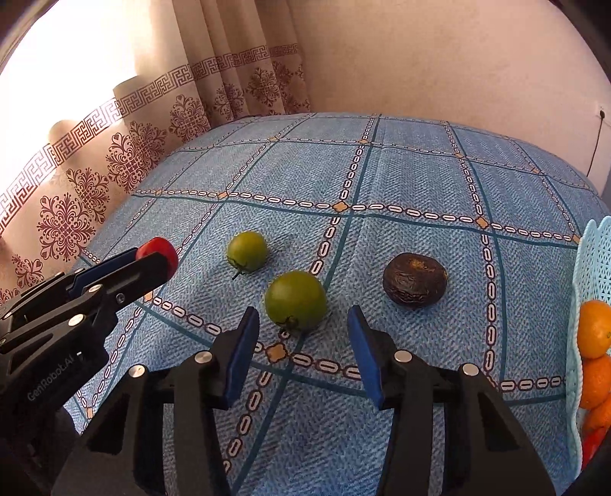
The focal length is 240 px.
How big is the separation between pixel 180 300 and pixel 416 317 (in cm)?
16.6

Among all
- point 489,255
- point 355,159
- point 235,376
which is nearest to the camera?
point 235,376

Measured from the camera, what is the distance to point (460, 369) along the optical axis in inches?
2.49

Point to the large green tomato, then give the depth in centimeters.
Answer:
(296, 300), 12.0 centimeters

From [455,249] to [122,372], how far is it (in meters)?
0.27

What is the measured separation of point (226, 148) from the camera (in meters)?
0.33

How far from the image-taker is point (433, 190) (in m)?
0.19

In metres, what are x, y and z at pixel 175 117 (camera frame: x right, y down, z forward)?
(-0.306, -0.324, 0.436)

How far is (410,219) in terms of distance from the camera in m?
0.18

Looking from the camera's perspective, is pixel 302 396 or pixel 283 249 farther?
pixel 283 249

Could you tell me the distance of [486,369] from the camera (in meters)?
0.09

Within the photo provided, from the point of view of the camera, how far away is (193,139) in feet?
1.37

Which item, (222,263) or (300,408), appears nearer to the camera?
(300,408)

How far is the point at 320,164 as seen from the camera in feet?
0.82

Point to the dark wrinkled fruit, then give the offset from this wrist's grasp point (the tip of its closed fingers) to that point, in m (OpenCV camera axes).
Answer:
[415, 279], offset (0.059, -0.022, -0.014)

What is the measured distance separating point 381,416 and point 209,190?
0.27 m

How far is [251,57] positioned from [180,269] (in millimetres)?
707

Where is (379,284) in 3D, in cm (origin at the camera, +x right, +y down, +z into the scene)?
(5.0, 2.1, 14.6)

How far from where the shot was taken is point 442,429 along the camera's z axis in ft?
0.26
